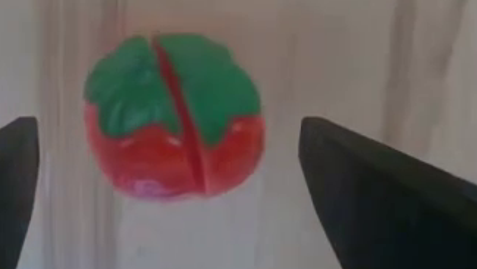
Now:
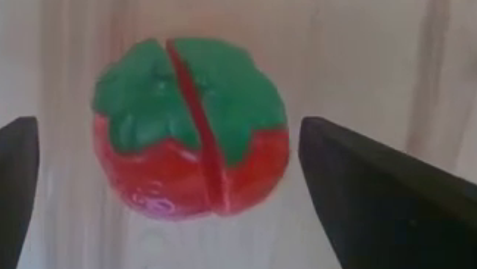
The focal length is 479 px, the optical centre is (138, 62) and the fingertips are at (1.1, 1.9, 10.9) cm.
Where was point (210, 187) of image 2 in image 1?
[193, 169]
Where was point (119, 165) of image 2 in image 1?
[108, 148]
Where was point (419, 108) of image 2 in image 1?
[391, 102]
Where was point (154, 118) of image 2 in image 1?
[141, 105]
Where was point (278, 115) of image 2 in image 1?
[253, 103]
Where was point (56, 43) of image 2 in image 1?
[52, 42]
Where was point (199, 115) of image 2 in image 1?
[181, 102]
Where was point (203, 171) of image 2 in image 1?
[185, 154]
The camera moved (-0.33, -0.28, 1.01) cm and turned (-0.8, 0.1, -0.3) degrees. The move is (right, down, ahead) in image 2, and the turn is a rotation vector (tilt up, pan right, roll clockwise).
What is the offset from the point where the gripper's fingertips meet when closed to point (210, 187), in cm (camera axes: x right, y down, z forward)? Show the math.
Same point in image 1: (193, 169)
Lens distortion: small
Without the rotation = (193, 169) rotated by (0.8, -0.1, 0.3) degrees = (191, 162)
Disparity in y = 162 − 187 = -25 px
Pixels from centre = 162 − 62 = 100 px
Depth = (focal length × move down − pixels from centre × move ahead) ÷ disparity = (479 × (-0.28) − 100 × 1.01) ÷ (-25) = (-134.12 − 101) ÷ (-25) = -235.12 ÷ (-25) = 9.4 cm
Right of the camera = (x − centre x) × depth ÷ focal length = (210 − 138) × 9.4 ÷ 479 = 1.4 cm
Down from the camera = (y − centre y) × depth ÷ focal length = (187 − 62) × 9.4 ÷ 479 = 2.5 cm
Offset = (right, down, depth) − fingertips = (1.4, 2.5, 9.4) − (1.1, 1.9, 10.9) = (0.3, 0.6, -1.5) cm
Between the fingers? yes
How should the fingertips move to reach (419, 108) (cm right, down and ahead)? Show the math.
Same point in image 1: (391, 102)
Lens distortion: small
Without the rotation = (391, 102) rotated by (0.8, -0.1, 0.3) degrees = (389, 97)
Disparity in x = 389 − 419 = -30 px
Pixels from centre = 389 − 138 = 251 px
Depth = (focal length × move right − pixels from centre × move ahead) ÷ disparity = (479 × (-0.33) − 251 × 1.01) ÷ (-30) = (-158.07 − 253.51) ÷ (-30) = -411.58 ÷ (-30) = 13.7 cm
Right of the camera = (x − centre x) × depth ÷ focal length = (419 − 138) × 13.7 ÷ 479 = 8.0 cm
Down from the camera = (y − centre y) × depth ÷ focal length = (108 − 62) × 13.7 ÷ 479 = 1.3 cm
Offset = (right, down, depth) − fingertips = (8.0, 1.3, 13.7) − (1.1, 1.9, 10.9) = (6.9, -0.6, 2.8) cm
Between the fingers? no
